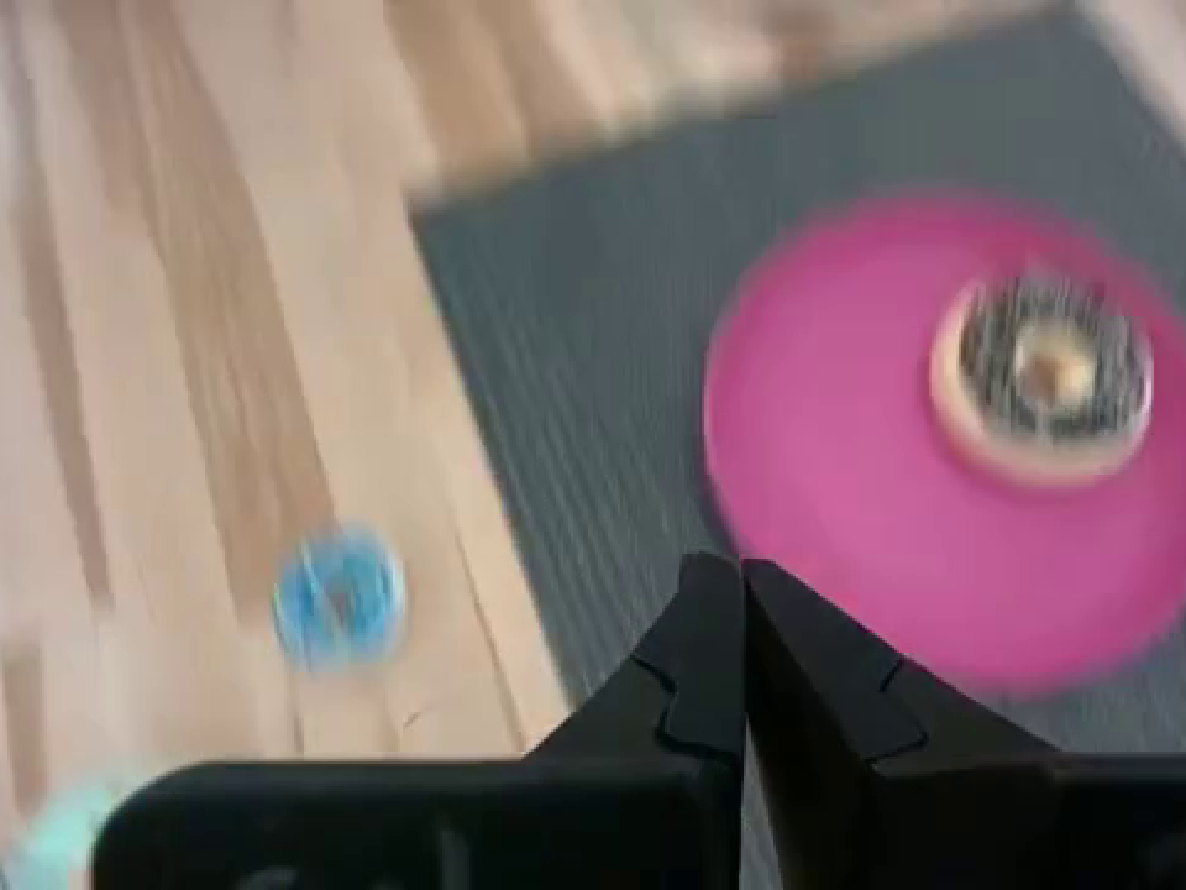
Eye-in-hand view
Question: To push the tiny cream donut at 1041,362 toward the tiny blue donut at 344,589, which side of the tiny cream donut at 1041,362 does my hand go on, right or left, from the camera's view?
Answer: Right

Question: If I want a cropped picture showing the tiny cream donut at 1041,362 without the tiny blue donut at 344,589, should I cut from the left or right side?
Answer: Left

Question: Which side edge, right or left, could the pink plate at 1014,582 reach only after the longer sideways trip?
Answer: Left

